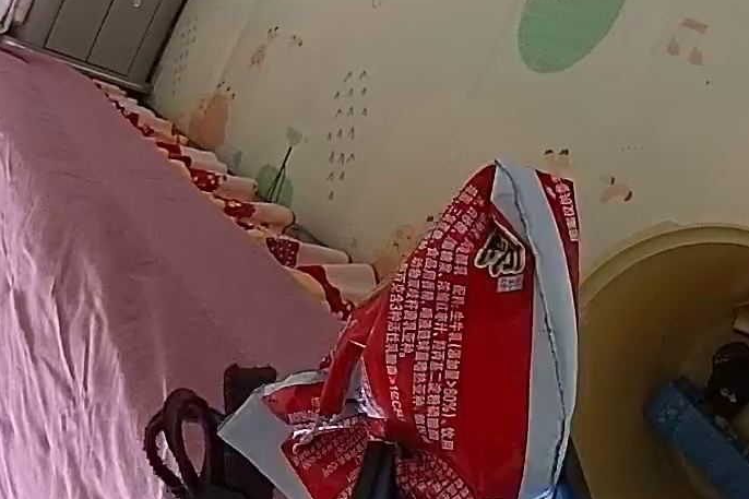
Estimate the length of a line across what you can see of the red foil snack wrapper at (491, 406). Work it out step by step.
True size ≈ 4.2 cm
Opposite edges: (377, 291), (558, 474)
Size in pixels = √((558 − 377)² + (474 − 291)²) = 257 px
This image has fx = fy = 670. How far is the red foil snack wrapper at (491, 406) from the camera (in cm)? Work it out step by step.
Distance from the camera = focal length × true size / size in pixels = 670 × 4.2 / 257 = 10.9 cm
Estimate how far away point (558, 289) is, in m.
0.110
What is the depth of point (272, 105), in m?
1.249
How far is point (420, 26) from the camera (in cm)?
103.8
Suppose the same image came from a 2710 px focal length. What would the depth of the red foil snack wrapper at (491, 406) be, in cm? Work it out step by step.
Distance from the camera = focal length × true size / size in pixels = 2710 × 4.2 / 257 = 44.3 cm
